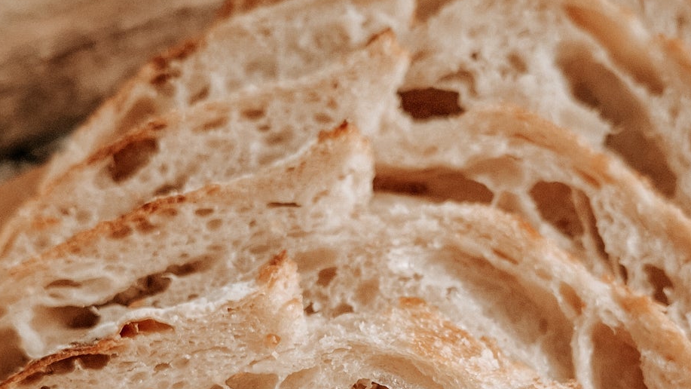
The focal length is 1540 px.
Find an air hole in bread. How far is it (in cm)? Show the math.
Pixel: (619, 117)
Opposite edges: (568, 49), (674, 194)
Size in the image = √((674 − 568)² + (194 − 49)²) = 180 px
True size ≈ 3.6 cm
Depth = focal length × true size / size in the image = 1540 × 3.6 / 180 = 30.8 cm
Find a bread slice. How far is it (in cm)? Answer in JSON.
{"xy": [471, 293], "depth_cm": 25.7}
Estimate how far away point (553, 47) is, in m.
0.297
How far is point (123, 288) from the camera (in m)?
0.258
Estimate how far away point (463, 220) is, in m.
0.254
